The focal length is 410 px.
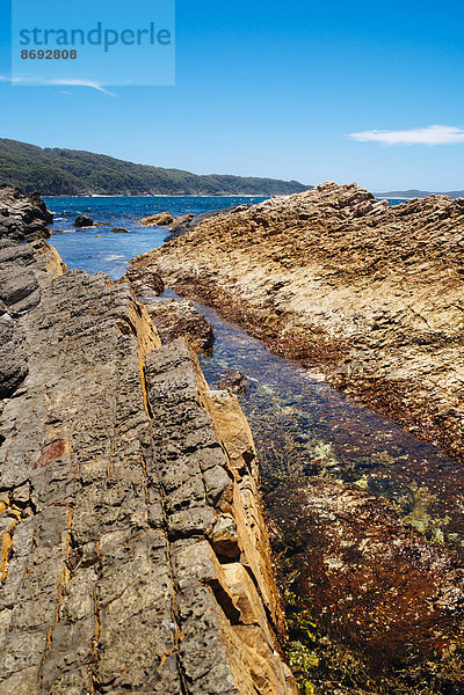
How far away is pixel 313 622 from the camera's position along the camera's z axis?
6000 millimetres

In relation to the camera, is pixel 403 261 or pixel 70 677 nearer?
pixel 70 677

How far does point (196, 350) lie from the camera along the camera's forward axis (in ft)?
52.3

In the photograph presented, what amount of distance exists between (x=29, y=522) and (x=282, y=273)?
57.9ft

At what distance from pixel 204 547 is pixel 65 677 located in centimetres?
167

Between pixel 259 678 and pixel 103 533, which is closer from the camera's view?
pixel 259 678

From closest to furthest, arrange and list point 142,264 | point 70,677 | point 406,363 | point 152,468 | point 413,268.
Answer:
point 70,677 < point 152,468 < point 406,363 < point 413,268 < point 142,264

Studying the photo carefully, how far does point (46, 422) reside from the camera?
7.25m

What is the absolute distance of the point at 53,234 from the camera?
181 ft

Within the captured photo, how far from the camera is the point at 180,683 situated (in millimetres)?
3492

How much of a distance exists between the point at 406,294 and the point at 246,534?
12079mm

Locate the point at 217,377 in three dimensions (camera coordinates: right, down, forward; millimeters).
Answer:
(-485, 990, 13805)

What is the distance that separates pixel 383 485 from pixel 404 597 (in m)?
2.52

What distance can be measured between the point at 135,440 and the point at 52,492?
1.31 metres

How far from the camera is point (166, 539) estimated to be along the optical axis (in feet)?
15.8

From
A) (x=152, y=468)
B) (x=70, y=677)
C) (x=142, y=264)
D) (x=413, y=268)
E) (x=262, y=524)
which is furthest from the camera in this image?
(x=142, y=264)

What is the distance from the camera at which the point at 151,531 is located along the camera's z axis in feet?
16.1

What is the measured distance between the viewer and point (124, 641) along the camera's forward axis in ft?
12.7

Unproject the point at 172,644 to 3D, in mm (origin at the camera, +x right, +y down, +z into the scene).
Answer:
(-545, 2713, 3760)

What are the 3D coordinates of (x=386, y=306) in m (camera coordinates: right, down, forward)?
(5.67, -1.51, 15.11)

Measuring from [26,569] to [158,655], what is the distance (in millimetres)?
2137

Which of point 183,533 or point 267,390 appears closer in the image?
point 183,533

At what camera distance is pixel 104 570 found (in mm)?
4609
